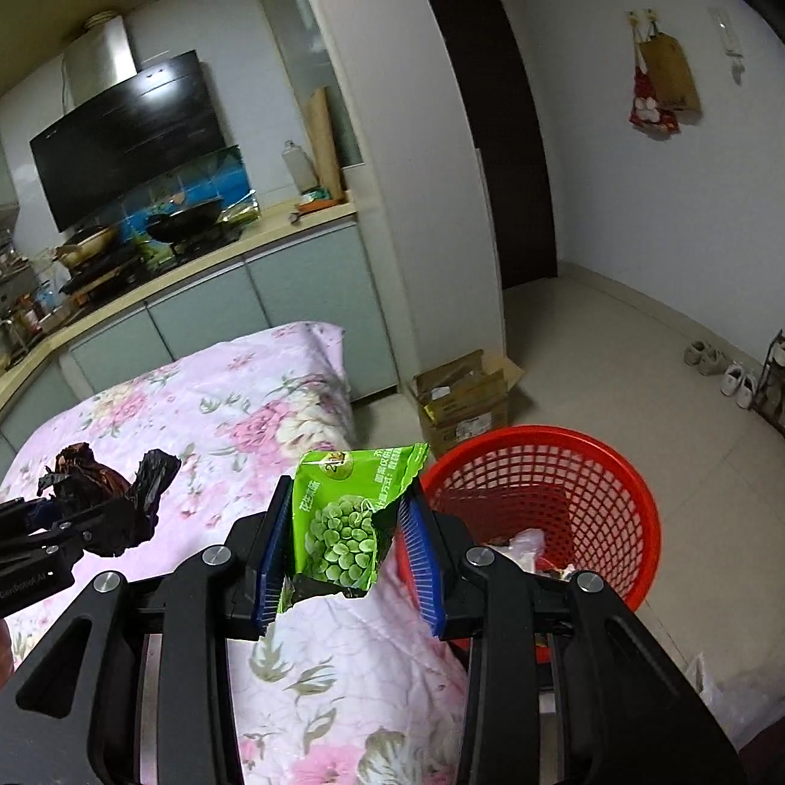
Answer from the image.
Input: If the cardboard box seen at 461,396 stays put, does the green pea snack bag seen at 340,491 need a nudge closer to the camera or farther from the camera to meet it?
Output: Farther
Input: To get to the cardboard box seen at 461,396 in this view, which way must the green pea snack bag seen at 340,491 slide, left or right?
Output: Right
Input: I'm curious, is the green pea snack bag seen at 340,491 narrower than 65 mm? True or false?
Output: True
